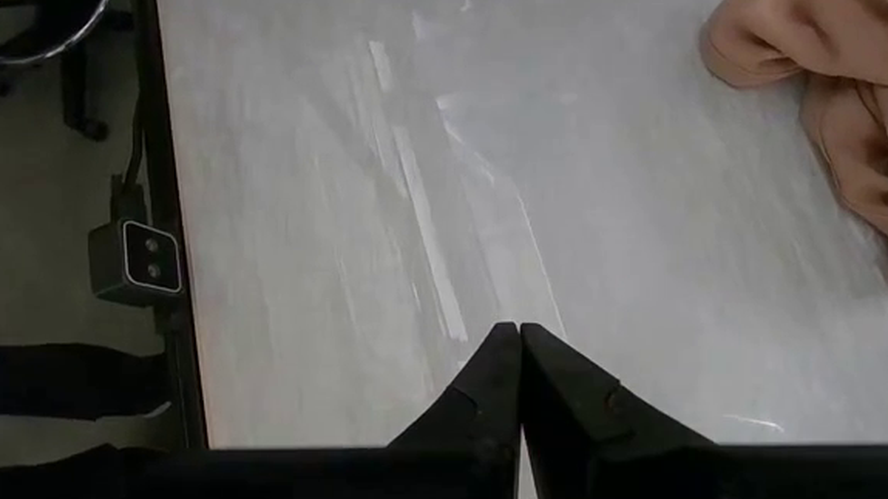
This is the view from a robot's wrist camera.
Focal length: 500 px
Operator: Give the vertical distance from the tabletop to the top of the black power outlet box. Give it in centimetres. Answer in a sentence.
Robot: It reaches 5.4 centimeters.
